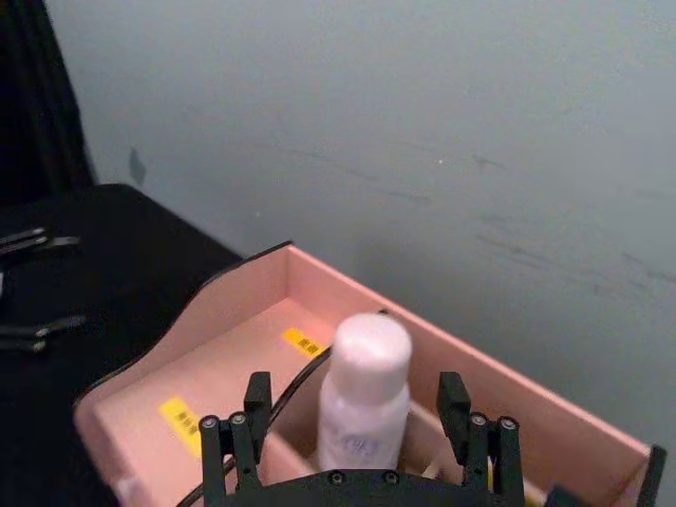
[INFO] the bottle at (364,394) to point (600,85) straight line: 9 inches
[INFO] point (150,350) to point (672,311) dist: 14 inches
[INFO] greater camera distance (the bottle at (364,394), point (600,85)): Point (600,85)
[INFO] deeper of point (80,337) and point (672,311): Point (80,337)
[INFO] point (162,362) distance from lens: 12 inches
[INFO] point (308,232) z-depth: 19 inches
